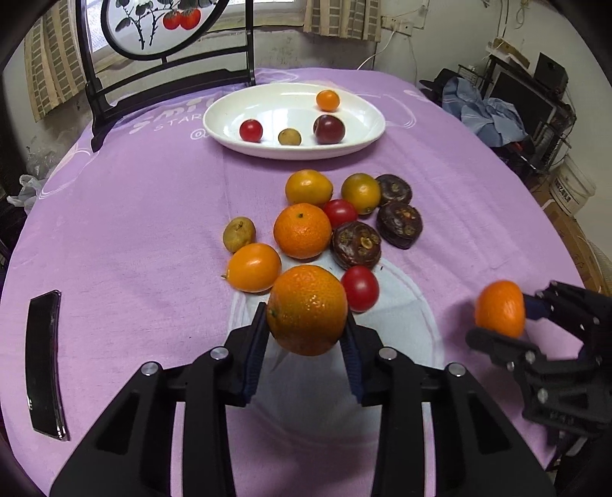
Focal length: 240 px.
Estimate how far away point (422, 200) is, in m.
0.239
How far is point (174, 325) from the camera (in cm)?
15.0
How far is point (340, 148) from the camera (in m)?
0.228
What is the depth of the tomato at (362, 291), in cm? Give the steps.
Real span ≈ 3.1 cm
Edges: (353, 266), (369, 309)
Span in pixels = √((369 − 353)² + (309 − 266)²) = 46 px
Distance = focal length × real span ÷ span in pixels = 240 × 3.1 ÷ 46 = 16.2 cm
